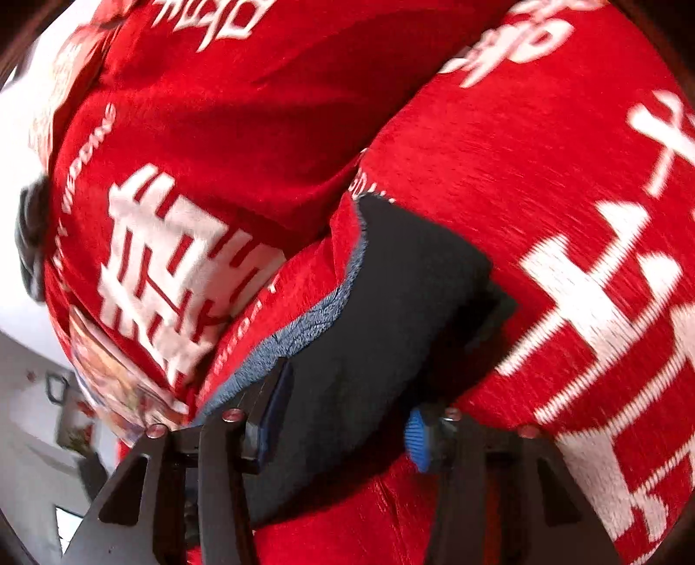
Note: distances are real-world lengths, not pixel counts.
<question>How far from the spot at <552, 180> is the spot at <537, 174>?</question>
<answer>11 mm</answer>
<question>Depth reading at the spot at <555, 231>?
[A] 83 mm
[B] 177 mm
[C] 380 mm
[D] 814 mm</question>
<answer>[A]</answer>
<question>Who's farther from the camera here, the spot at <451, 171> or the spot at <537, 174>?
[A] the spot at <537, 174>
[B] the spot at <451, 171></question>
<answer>[B]</answer>
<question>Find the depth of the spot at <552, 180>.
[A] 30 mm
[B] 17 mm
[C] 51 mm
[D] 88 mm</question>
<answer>[D]</answer>
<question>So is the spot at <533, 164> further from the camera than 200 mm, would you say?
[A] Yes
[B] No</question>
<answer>[B]</answer>
